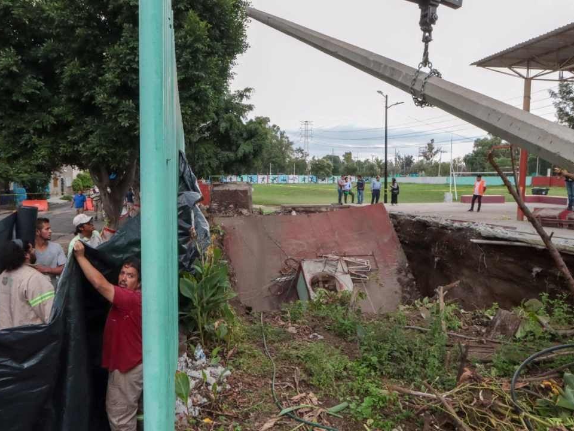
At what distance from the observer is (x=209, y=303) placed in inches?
149

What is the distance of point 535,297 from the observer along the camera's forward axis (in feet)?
23.8

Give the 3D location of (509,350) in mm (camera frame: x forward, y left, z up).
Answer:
(3852, -2052, -1256)

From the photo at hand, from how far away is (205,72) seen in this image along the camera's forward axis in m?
7.41

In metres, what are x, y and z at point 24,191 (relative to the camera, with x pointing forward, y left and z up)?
(27.37, 19.45, 1.75)

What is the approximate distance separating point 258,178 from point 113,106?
5659 cm

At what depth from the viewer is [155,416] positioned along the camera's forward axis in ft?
4.16

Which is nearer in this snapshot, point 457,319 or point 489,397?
point 489,397

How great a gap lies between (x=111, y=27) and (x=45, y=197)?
92.7 feet

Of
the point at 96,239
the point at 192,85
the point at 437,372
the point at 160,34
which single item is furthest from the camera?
the point at 192,85

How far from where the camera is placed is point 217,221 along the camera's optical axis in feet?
28.6

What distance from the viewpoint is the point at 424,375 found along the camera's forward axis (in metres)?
3.58

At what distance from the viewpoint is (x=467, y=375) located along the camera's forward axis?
3.10 metres

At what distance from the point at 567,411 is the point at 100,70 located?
8.00 meters

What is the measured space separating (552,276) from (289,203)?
16.7m

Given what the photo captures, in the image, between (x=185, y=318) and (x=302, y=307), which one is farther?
(x=302, y=307)

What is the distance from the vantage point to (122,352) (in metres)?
2.51

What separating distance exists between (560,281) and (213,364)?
20.9 ft

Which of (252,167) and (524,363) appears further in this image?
(252,167)

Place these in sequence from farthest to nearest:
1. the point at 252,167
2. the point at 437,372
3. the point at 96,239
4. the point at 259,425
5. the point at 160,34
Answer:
1. the point at 252,167
2. the point at 96,239
3. the point at 437,372
4. the point at 259,425
5. the point at 160,34

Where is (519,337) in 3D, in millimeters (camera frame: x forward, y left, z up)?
(4187, -2328, -1236)

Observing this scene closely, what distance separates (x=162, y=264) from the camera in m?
1.26

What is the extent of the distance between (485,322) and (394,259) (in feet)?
11.0
